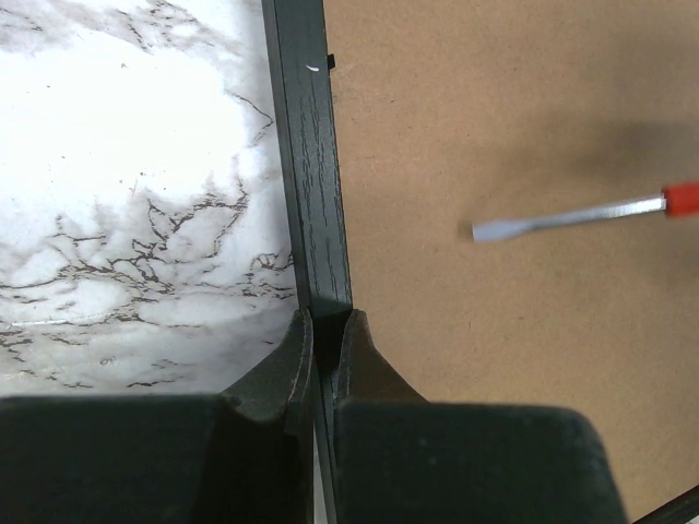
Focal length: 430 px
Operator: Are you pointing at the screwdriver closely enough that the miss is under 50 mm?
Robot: No
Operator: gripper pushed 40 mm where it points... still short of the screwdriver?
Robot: No
